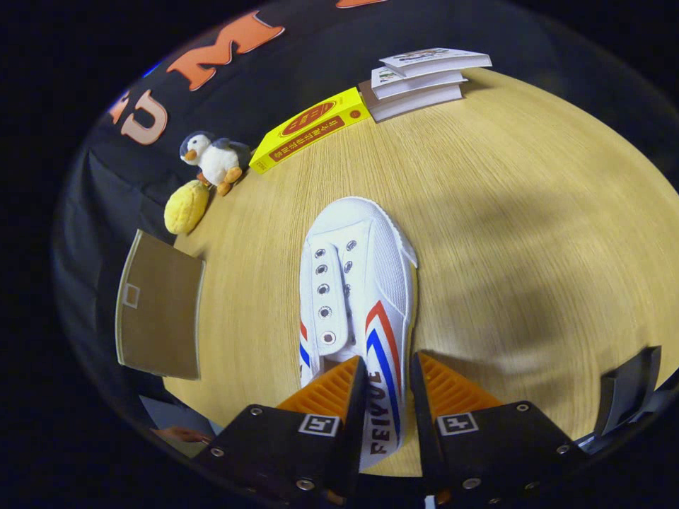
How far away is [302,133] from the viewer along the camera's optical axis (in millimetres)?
384

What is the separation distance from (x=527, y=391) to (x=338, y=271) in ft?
0.56

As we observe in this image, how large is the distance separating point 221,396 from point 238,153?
0.60 metres

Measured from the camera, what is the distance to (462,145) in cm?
21.6

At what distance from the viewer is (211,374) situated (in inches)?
11.34

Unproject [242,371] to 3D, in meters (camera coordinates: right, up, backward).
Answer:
(-0.134, -0.166, -0.245)

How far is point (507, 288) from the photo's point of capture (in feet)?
0.44

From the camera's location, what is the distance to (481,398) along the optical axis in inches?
2.83

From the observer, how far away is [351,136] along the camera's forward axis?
0.34 metres

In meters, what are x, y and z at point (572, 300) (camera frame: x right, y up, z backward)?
(0.161, -0.037, -0.098)

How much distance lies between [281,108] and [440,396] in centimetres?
82.7

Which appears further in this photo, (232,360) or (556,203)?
(232,360)

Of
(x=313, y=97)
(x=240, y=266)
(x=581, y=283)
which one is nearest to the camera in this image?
(x=581, y=283)

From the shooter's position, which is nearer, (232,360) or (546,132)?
(546,132)

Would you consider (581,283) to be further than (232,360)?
No

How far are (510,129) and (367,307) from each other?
0.29 meters

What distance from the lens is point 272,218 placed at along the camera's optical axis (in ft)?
1.14

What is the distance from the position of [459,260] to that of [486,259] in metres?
0.02

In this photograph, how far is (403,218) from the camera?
214 millimetres

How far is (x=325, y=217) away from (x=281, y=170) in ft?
0.91

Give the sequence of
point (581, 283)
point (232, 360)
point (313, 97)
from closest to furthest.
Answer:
point (581, 283) → point (232, 360) → point (313, 97)

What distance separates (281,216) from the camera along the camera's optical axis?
33.4 cm

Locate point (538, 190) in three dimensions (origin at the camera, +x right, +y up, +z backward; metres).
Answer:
(0.175, 0.072, -0.146)
